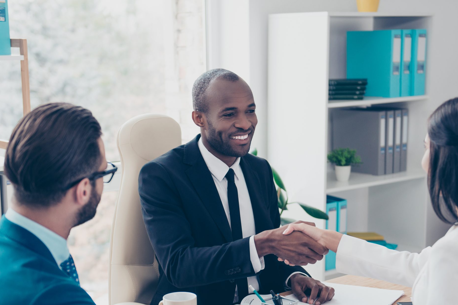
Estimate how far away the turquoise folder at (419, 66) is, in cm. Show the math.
Edges: (419, 29), (417, 95)
Physical size ≈ 37.3 cm
Size in pixels = √((419 − 417)² + (95 − 29)²) = 66 px
Focal length ≈ 560 px
Distance from the camera = focal length × physical size / size in pixels = 560 × 37.3 / 66 = 316.5 cm
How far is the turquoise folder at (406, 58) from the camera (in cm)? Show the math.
Edges: (407, 29), (405, 96)
Physical size ≈ 37.1 cm
Size in pixels = √((407 − 405)² + (96 − 29)²) = 67 px
Distance from the camera = focal length × physical size / size in pixels = 560 × 37.1 / 67 = 310.1 cm
